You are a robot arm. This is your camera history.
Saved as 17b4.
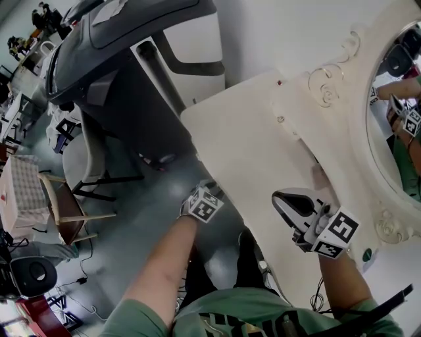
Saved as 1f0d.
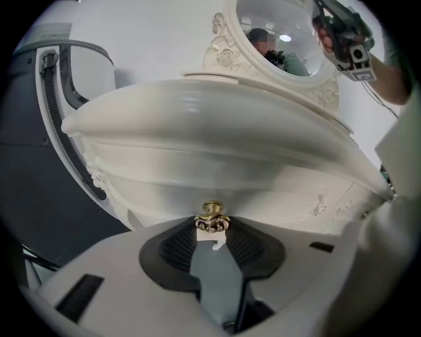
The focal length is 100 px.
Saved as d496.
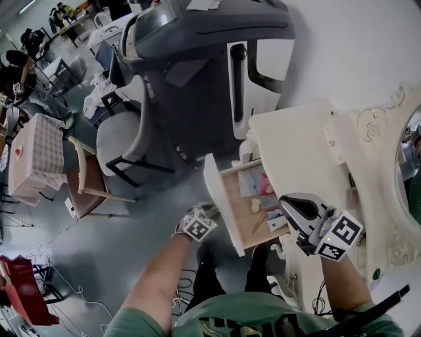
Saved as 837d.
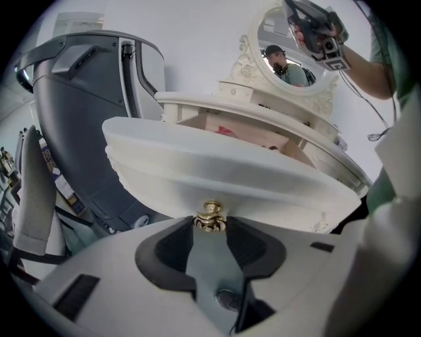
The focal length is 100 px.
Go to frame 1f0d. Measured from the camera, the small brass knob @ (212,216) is 0.086 m away.
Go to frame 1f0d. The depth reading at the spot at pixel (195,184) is 0.089 m.
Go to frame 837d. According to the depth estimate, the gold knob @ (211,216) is 0.087 m from the camera.
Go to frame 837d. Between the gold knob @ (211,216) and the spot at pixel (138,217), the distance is 0.690 m.
